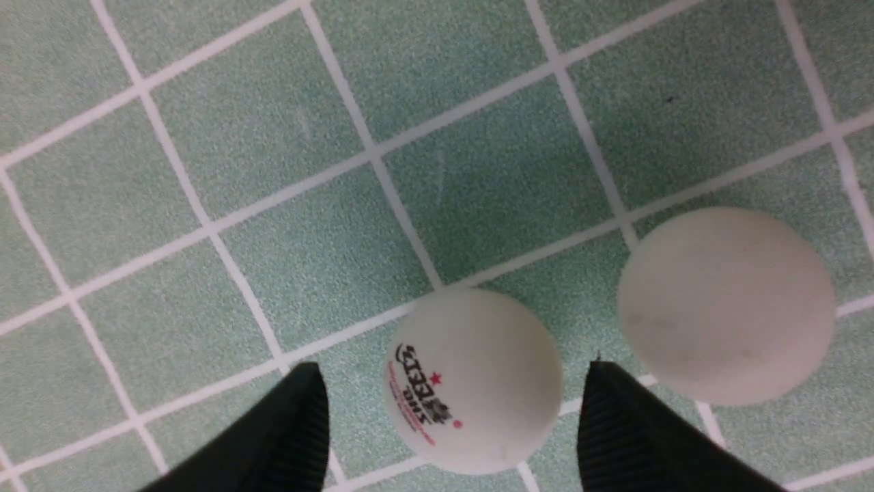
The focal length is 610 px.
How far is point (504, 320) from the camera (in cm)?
12.2
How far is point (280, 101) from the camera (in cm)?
15.2
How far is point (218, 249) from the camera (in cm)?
16.1
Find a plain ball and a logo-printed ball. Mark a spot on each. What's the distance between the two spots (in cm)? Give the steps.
Plain ball: at (728, 304), depth ≈ 11.1 cm
Logo-printed ball: at (470, 383), depth ≈ 11.8 cm
Gap across the image ≈ 4.8 cm
Depth gap = 11.8 − 11.1 = 0.7 cm
Distance = √(gap across the image² + depth gap²) = √(4.8² + 0.7²) = 4.9 cm
